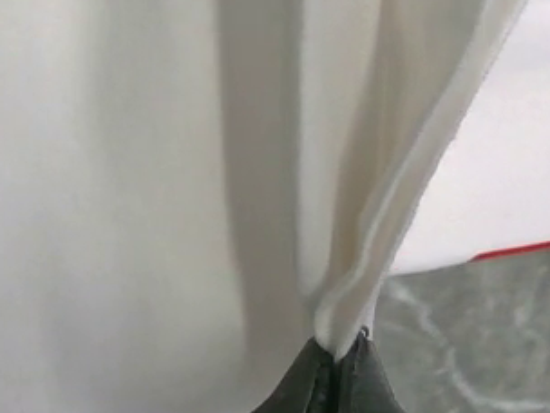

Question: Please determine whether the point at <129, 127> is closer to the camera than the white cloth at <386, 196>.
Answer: No

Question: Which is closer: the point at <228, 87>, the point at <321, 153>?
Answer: The point at <321, 153>

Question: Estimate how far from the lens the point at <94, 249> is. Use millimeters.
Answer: Approximately 193 millimetres

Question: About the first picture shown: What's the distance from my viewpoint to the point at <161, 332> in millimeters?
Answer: Approximately 200 millimetres

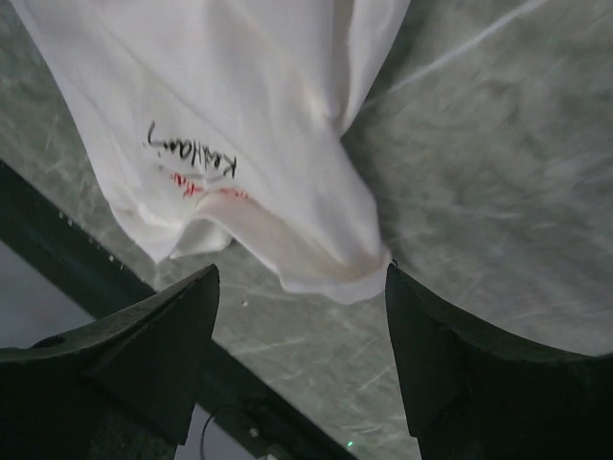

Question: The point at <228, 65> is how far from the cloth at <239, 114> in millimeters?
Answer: Approximately 20 millimetres

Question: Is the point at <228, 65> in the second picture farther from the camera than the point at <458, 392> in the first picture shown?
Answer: No

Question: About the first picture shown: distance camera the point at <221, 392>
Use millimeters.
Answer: Approximately 206 millimetres

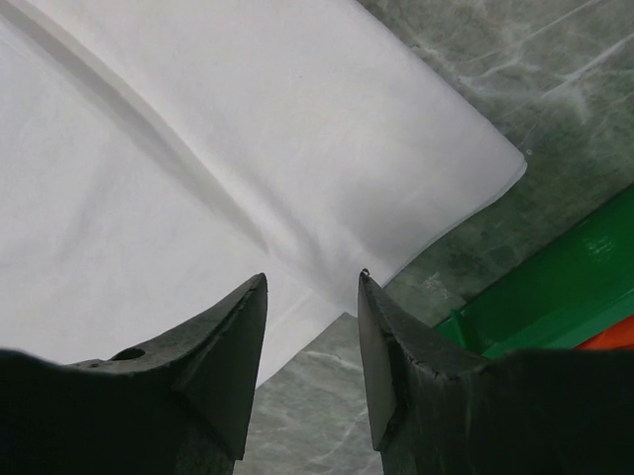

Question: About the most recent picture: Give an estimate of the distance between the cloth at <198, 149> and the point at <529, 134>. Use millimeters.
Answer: Approximately 152 millimetres

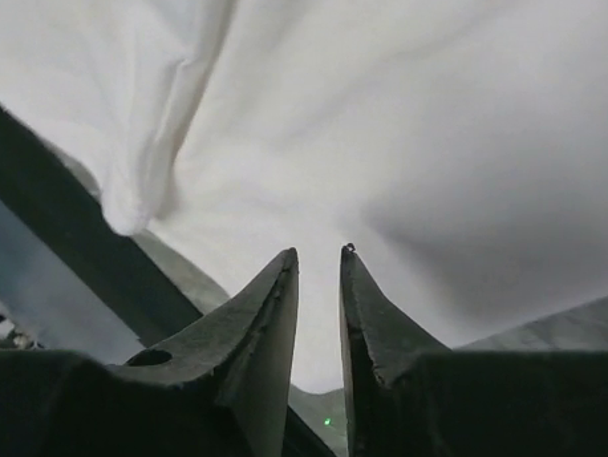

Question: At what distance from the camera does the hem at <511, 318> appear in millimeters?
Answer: Approximately 163 millimetres

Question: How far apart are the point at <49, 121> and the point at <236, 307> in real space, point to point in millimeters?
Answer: Approximately 193 millimetres

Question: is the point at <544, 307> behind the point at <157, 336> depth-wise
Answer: No

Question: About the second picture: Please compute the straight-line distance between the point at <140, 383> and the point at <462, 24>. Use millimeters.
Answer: Approximately 175 millimetres

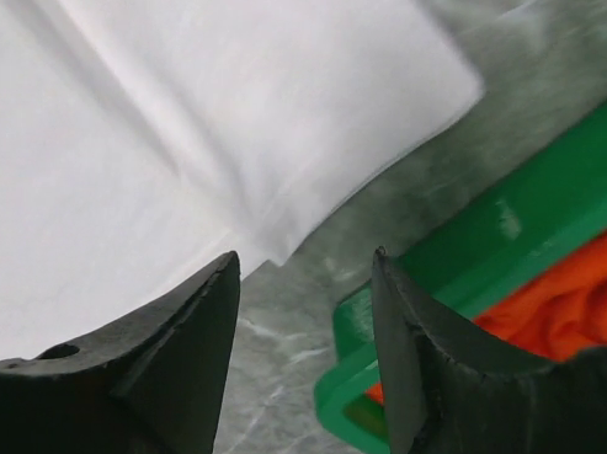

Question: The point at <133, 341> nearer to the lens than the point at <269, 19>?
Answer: Yes

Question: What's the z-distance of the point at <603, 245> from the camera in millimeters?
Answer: Approximately 209 millimetres

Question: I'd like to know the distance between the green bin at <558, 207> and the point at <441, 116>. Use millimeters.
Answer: Approximately 57 millimetres

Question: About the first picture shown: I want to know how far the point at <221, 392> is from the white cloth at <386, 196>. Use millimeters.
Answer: Approximately 87 millimetres

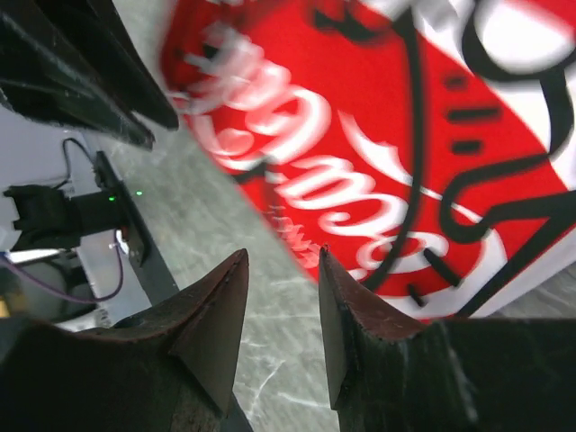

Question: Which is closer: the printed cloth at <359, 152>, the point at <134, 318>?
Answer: The point at <134, 318>

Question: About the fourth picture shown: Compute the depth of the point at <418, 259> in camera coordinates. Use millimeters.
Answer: Approximately 169 millimetres

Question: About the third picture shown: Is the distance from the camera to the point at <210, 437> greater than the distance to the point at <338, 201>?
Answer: No

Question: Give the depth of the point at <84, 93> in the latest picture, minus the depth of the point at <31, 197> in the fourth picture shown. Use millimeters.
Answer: -155 millimetres

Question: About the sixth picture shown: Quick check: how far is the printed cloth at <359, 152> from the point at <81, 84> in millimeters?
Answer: Approximately 140 millimetres

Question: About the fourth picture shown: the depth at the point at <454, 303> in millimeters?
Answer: Approximately 174 millimetres

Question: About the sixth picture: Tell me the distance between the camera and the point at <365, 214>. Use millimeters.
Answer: Approximately 178 millimetres

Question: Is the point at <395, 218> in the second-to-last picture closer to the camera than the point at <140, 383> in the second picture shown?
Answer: No

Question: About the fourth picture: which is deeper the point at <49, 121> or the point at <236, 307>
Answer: The point at <49, 121>

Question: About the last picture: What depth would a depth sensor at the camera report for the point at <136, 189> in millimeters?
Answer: Approximately 507 millimetres

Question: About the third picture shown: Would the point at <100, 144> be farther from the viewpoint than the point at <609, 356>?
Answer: Yes

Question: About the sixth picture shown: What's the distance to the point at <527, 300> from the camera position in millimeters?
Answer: Approximately 154 millimetres

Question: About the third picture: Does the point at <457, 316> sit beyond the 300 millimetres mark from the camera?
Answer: No

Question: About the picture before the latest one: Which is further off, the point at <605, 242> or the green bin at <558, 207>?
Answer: The point at <605, 242>

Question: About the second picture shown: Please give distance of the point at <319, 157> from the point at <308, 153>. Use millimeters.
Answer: Approximately 5 millimetres

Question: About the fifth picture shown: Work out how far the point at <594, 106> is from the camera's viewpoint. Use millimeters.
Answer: Approximately 206 millimetres

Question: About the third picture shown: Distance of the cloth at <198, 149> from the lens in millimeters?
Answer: Approximately 186 millimetres

